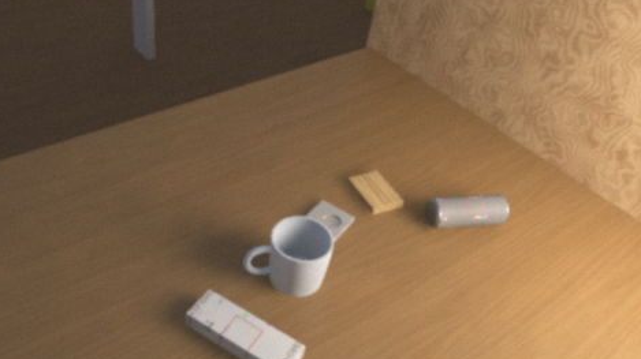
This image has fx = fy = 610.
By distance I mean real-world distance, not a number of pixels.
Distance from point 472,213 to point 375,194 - 17 cm
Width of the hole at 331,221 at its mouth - 3 cm
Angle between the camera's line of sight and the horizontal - 40 deg
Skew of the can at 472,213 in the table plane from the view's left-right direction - 14 deg
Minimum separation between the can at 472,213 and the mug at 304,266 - 22 cm
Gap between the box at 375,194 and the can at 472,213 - 4 cm
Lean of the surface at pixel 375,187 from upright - 90 deg
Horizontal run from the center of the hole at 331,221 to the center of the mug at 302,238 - 13 cm
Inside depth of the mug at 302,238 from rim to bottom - 8 cm
